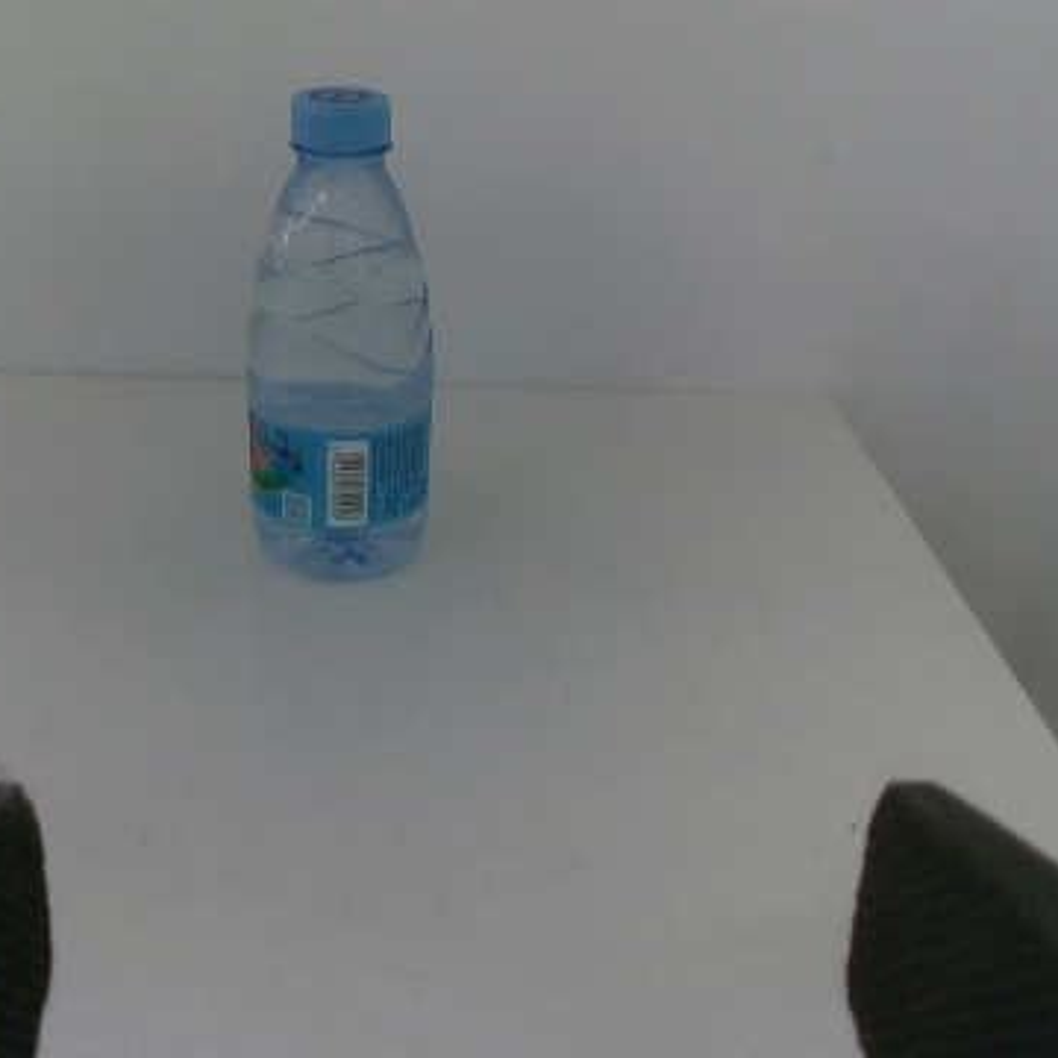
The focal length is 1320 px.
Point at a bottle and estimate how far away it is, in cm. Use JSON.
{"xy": [339, 371], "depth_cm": 44.4}
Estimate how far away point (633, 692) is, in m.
0.427
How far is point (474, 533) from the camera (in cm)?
51.6
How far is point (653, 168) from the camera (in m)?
0.586
